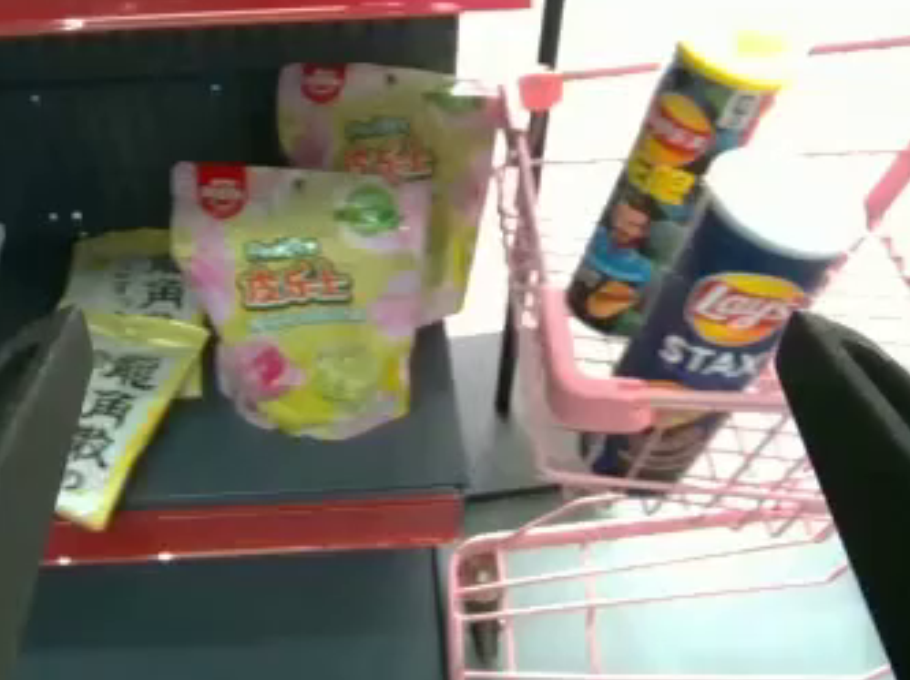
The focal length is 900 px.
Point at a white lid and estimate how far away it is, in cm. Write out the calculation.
Pixel: (799, 219)
Opposite edges: (719, 157), (845, 249)
Apparent size = √((845 − 719)² + (249 − 157)²) = 156 px
Actual size ≈ 6.7 cm
Distance = focal length × actual size ÷ apparent size = 900 × 6.7 ÷ 156 = 38.7 cm
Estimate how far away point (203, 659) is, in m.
0.98
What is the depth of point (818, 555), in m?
1.18
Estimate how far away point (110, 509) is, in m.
0.63
